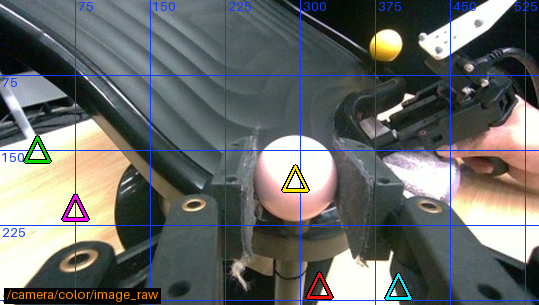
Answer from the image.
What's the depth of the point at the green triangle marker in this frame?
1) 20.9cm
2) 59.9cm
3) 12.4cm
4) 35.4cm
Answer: 4
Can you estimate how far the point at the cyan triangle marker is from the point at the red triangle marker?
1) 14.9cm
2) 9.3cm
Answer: 1
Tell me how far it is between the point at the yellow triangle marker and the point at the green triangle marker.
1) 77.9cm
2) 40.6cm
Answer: 2
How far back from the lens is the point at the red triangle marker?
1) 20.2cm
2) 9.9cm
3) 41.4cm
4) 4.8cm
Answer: 1
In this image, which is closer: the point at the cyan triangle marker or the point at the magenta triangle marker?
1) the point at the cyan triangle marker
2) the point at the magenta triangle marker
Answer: 1
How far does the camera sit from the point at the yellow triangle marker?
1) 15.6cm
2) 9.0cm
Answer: 2
